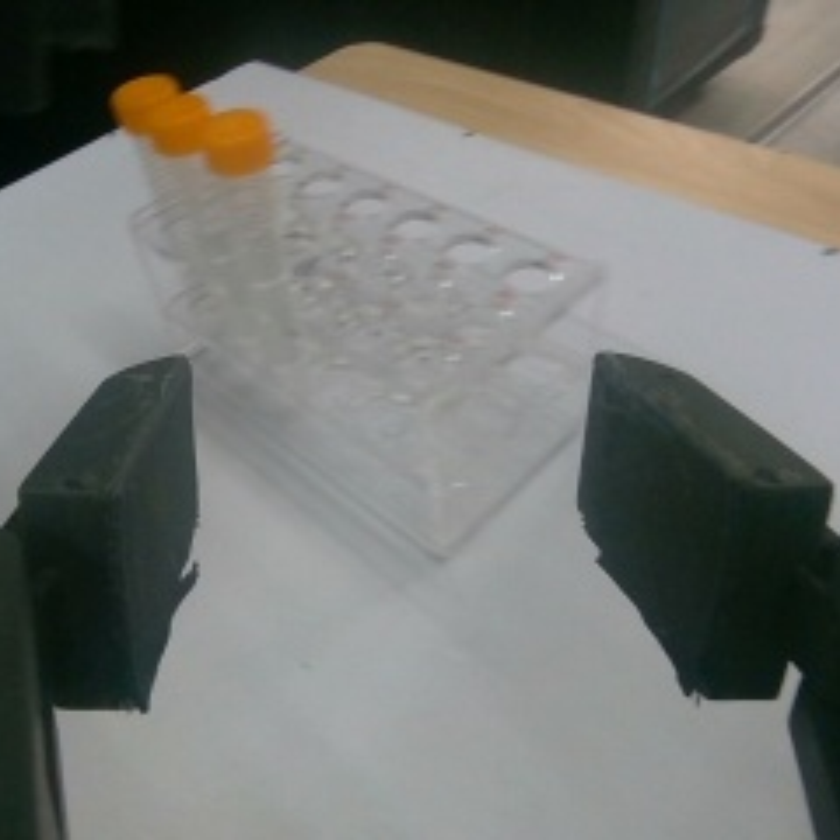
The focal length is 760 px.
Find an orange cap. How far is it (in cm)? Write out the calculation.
Location: (236, 134)
Opposite edges: (208, 148), (270, 136)
Span in pixels = sqrt((270 - 208)^2 + (148 - 136)^2) = 63 px
True span ≈ 1.8 cm
Distance from the camera = focal length * true span / span in pixels = 760 * 1.8 / 63 = 21.7 cm
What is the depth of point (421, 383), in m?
0.212
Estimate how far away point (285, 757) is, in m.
0.216
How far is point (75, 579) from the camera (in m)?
0.075
